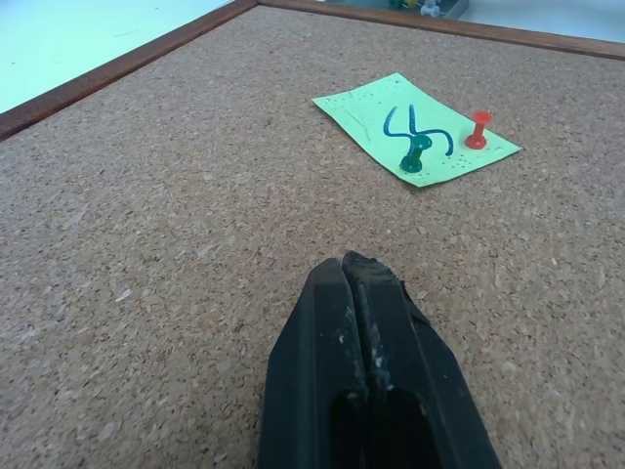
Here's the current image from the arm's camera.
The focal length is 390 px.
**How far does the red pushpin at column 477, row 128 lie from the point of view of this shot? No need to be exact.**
Roughly 15 cm.

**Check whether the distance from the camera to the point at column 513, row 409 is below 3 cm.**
No.

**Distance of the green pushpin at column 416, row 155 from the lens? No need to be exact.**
Roughly 14 cm.

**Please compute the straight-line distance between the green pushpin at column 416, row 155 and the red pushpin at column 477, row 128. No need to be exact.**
Roughly 3 cm.

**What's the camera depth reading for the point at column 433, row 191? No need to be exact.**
Roughly 13 cm.

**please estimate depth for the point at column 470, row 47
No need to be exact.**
Roughly 21 cm.

